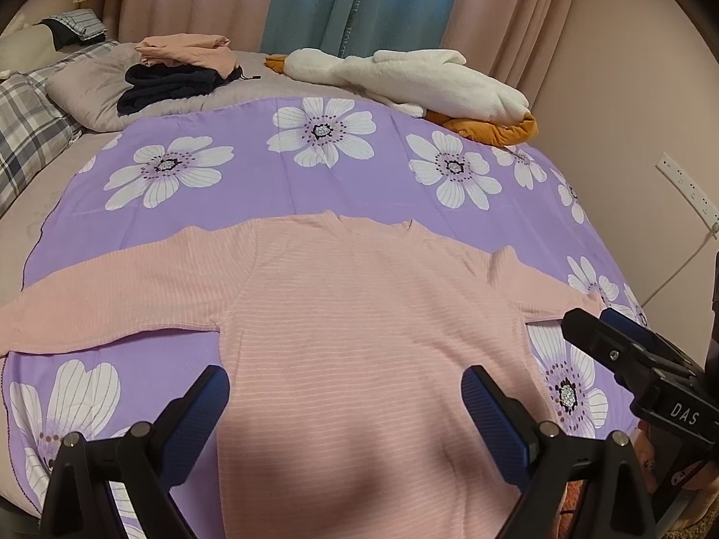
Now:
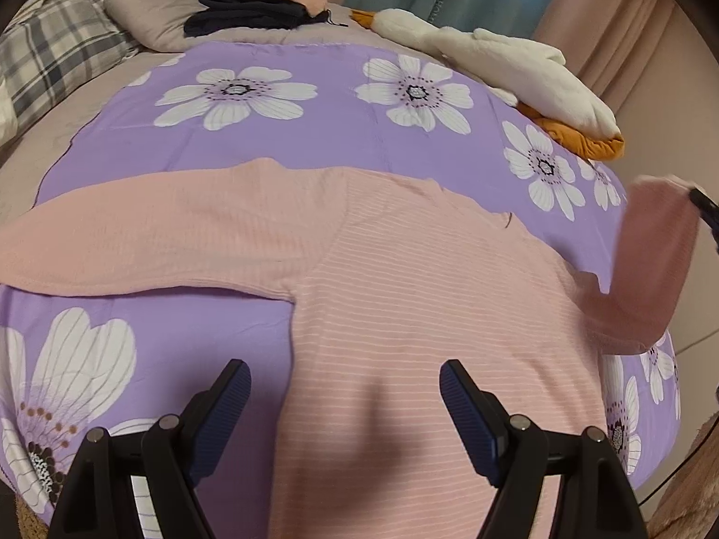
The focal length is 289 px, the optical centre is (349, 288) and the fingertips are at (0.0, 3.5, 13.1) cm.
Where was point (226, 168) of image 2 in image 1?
[164, 240]
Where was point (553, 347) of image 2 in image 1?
[459, 328]
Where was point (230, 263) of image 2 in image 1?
[173, 310]
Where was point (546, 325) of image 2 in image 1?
[451, 310]
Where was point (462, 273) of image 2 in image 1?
[359, 284]
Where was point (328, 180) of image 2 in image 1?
[241, 234]
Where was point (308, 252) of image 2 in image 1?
[227, 293]
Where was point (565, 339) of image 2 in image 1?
[474, 318]
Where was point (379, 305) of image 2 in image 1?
[284, 322]
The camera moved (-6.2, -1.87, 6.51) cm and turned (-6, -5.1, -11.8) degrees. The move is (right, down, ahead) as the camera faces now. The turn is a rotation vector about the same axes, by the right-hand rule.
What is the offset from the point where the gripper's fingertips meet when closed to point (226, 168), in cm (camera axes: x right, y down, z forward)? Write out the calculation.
In image 1: (164, 240)
Lens distortion: too large to triangulate
Estimated depth: about 23.4 cm
Right of the camera: about -11.4 cm
Down from the camera: about -11.1 cm
Offset = (right, down, depth) - fingertips = (-11.4, -11.1, 23.4) - (0.0, 3.5, 13.1) = (-11.4, -14.6, 10.3) cm
Is that point where the fingertips would close? no
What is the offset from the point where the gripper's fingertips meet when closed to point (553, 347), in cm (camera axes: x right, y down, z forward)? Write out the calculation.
In image 1: (459, 328)
Lens distortion: too large to triangulate
Estimated depth: about 22.7 cm
Right of the camera: about 20.1 cm
Down from the camera: about 5.9 cm
Offset = (right, down, depth) - fingertips = (20.1, 5.9, 22.7) - (0.0, 3.5, 13.1) = (20.1, 2.4, 9.6) cm
Is that point where the fingertips would close? no
